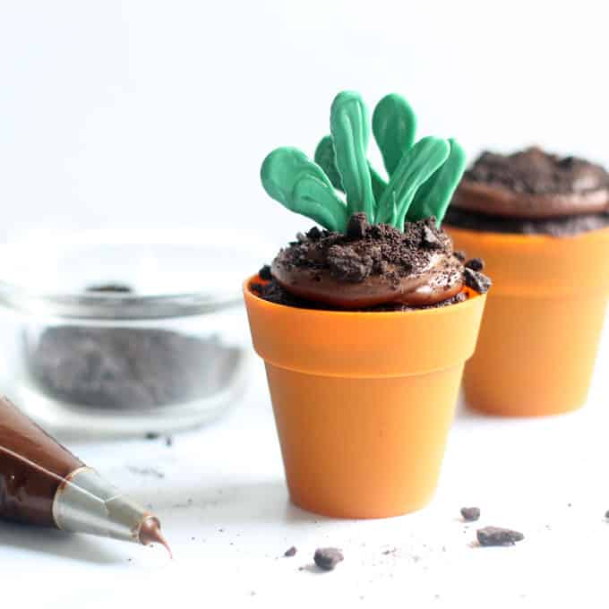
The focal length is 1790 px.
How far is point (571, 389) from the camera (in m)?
0.61
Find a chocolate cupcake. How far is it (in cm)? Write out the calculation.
Pixel: (365, 313)
Endpoints: (358, 514), (383, 98)
Size in the image = sqrt((383 - 358)^2 + (514 - 98)^2) = 417 px
Real size ≈ 11.7 cm
Distance from the camera = focal length * real size / size in the image = 1790 * 11.7 / 417 = 50.2 cm
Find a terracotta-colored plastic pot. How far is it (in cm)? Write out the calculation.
Pixel: (364, 399)
Endpoints: (356, 516), (367, 313)
Size in the image = sqrt((367 - 356)^2 + (516 - 313)^2) = 203 px
Real size ≈ 5.7 cm
Distance from the camera = focal length * real size / size in the image = 1790 * 5.7 / 203 = 50.3 cm
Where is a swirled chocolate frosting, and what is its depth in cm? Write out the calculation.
Pixel: (371, 267)
Endpoints: (270, 267), (487, 285)
Size in the image = sqrt((487 - 270)^2 + (285 - 267)^2) = 218 px
Real size ≈ 6.0 cm
Distance from the camera = focal length * real size / size in the image = 1790 * 6.0 / 218 = 49.3 cm
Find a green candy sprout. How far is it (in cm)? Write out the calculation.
Pixel: (357, 175)
Endpoints: (261, 175), (465, 161)
Size in the image = sqrt((465 - 261)^2 + (175 - 161)^2) = 204 px
Real size ≈ 5.8 cm
Distance from the camera = focal length * real size / size in the image = 1790 * 5.8 / 204 = 50.9 cm
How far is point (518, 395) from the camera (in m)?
0.60
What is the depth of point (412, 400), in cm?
50.7
